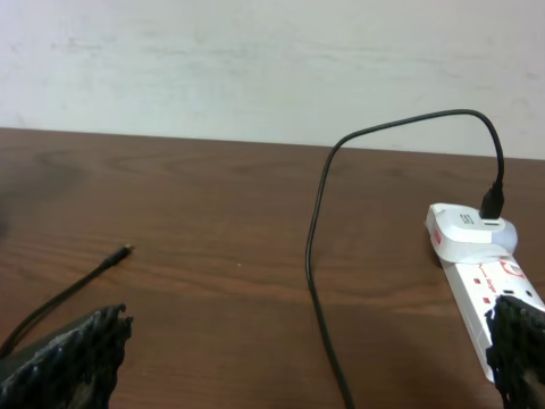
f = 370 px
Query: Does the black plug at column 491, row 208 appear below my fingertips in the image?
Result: no
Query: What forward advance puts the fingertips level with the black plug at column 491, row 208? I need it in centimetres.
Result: 24.4
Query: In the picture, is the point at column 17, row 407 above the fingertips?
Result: no
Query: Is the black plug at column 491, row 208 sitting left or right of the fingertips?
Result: right
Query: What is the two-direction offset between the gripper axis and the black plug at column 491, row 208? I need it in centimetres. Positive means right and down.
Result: [18.2, 7.8]
